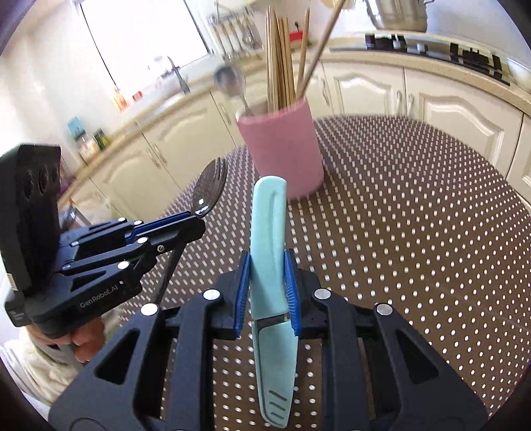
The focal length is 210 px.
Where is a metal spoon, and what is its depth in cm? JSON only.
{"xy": [229, 78], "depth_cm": 21.2}
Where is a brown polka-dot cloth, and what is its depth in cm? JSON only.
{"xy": [412, 222], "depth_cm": 16.9}
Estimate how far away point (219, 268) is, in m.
0.211
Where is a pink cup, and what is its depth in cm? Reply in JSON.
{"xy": [281, 141], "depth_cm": 19.5}
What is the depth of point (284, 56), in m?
0.191
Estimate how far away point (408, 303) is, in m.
0.122
